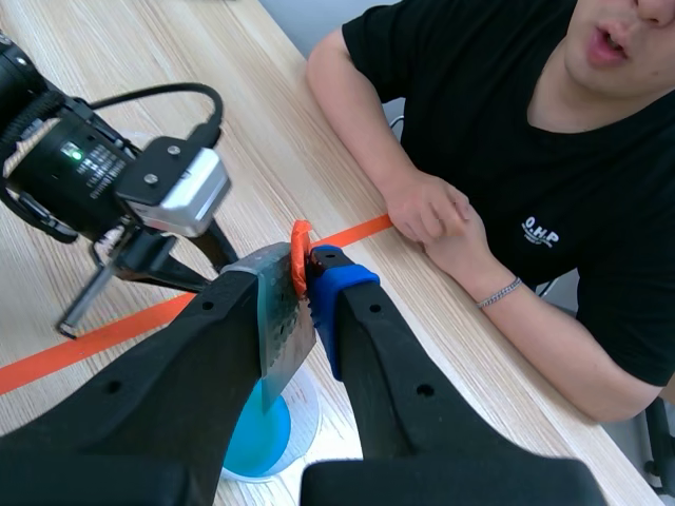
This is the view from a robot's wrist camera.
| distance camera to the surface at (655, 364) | 48.0 centimeters |
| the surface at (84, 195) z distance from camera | 23.2 centimeters |
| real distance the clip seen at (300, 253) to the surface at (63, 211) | 18.6 centimeters |
